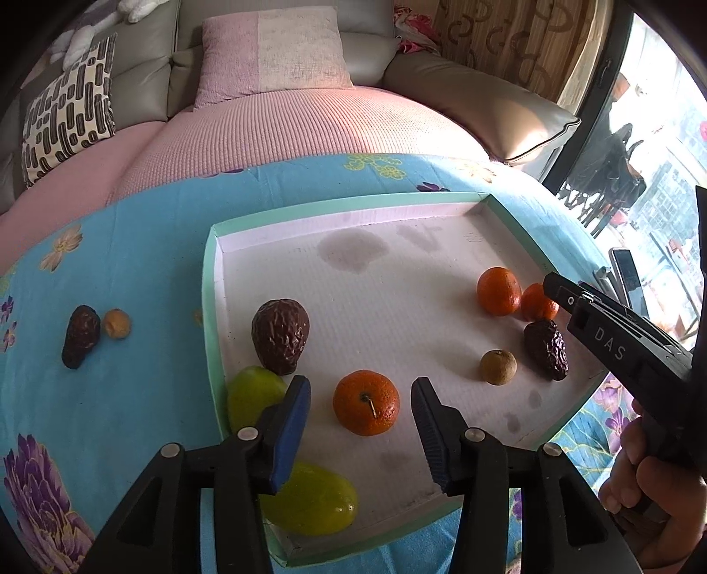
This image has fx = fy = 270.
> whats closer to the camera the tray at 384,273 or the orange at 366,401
orange
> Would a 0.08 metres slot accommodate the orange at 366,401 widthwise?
Yep.
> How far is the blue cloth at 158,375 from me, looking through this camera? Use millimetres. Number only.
146
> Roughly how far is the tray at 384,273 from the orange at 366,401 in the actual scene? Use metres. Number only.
0.113
